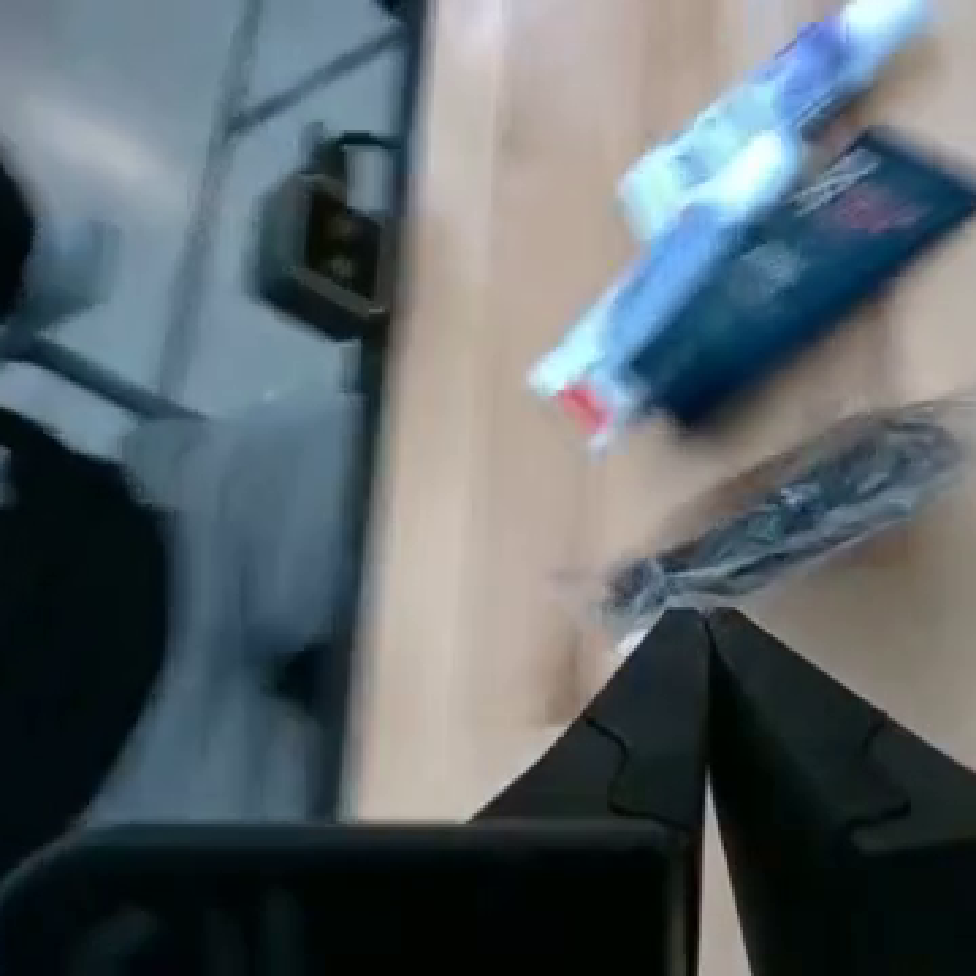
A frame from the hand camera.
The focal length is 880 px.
<question>Let me know the depth of the dark blue shave-butter tube located at (887,199).</question>
<answer>~23.2 cm</answer>
<question>Next: overall length of the dark blue shave-butter tube located at (887,199).</question>
<answer>~9.8 cm</answer>
